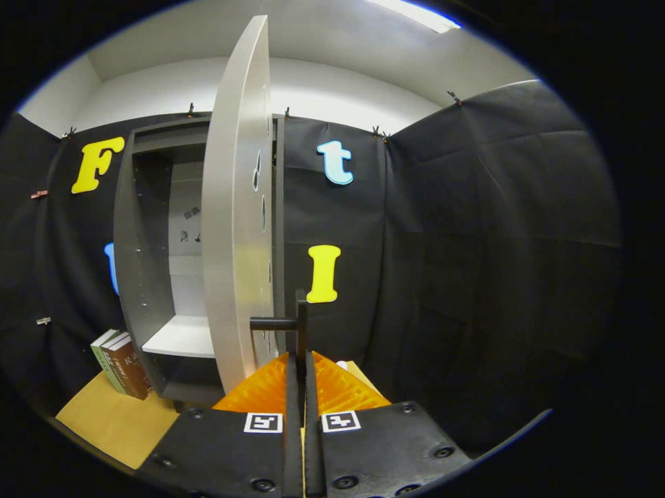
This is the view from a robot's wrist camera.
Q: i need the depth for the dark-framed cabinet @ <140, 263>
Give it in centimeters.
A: 42 cm or so.
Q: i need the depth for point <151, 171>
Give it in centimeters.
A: 44 cm or so.
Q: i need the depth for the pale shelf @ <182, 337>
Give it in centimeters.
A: 45 cm or so.
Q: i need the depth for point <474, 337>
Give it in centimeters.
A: 74 cm or so.
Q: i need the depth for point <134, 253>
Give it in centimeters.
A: 38 cm or so.
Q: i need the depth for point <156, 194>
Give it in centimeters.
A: 49 cm or so.
